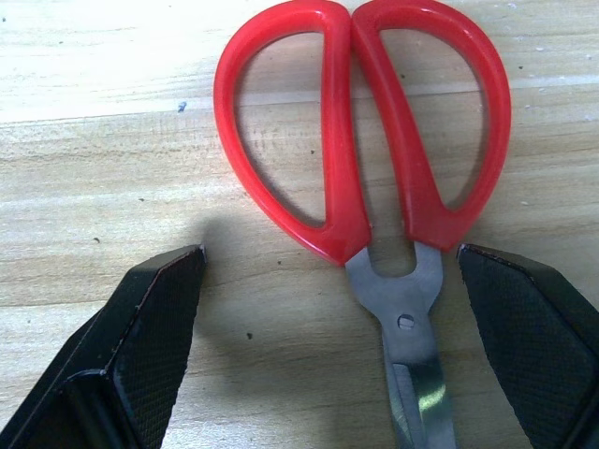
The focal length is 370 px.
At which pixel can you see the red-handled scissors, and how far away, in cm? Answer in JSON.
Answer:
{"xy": [375, 186], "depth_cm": 10.9}

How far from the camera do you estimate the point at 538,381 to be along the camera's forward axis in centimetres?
6.9

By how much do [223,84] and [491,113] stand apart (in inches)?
3.37

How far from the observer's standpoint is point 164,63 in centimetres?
11.9

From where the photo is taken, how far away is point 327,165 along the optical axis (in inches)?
4.21

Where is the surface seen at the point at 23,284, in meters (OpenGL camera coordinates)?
(-0.074, -0.017, -0.101)

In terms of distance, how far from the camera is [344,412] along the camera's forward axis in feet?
0.308

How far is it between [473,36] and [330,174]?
0.223ft

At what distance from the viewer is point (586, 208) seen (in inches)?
4.35

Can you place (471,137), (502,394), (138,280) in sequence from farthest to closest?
1. (471,137)
2. (502,394)
3. (138,280)

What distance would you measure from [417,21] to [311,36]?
0.036 m

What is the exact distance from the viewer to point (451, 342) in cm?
9.9

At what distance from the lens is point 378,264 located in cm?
10.3

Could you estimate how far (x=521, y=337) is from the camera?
0.241 ft

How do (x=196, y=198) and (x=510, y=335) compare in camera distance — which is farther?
(x=196, y=198)

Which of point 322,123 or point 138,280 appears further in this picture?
point 322,123

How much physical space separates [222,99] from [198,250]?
47 mm

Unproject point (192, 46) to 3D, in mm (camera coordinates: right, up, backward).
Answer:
(-33, 59, -121)
